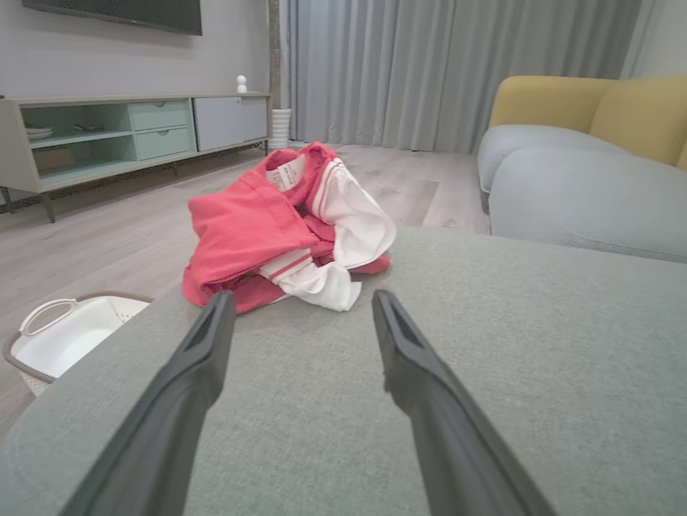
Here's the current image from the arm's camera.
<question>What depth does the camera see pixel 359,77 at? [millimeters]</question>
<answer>3625 mm</answer>
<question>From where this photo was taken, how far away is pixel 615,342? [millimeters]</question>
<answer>274 mm</answer>
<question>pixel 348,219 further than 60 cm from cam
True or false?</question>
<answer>false</answer>
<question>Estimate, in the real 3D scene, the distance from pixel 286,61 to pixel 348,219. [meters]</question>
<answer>3.970 m</answer>
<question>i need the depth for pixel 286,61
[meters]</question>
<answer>3.700 m</answer>
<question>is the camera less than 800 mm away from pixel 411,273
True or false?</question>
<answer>true</answer>
